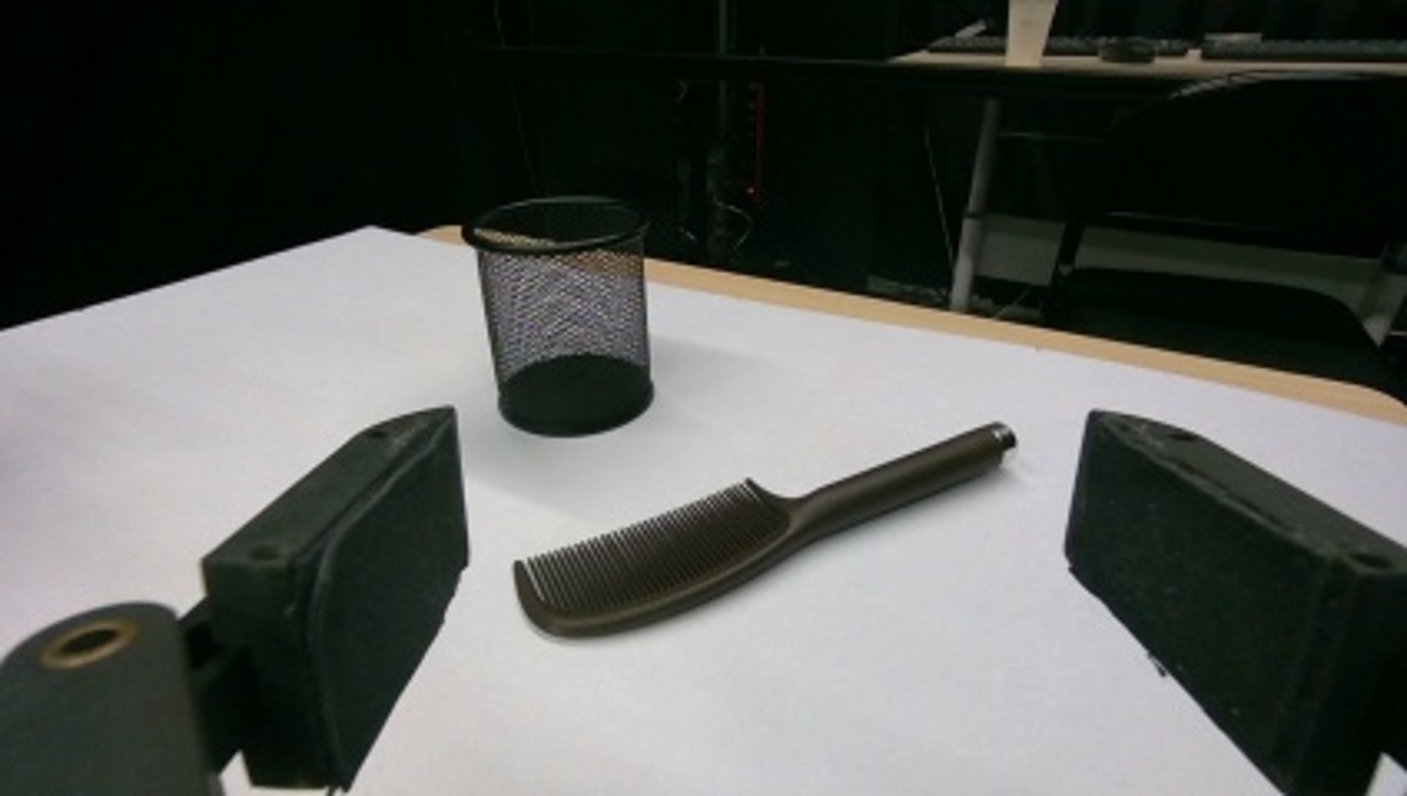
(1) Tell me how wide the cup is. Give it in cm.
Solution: about 7.4 centimetres
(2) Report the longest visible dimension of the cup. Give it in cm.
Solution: about 12.4 centimetres
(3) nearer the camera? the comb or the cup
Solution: the comb
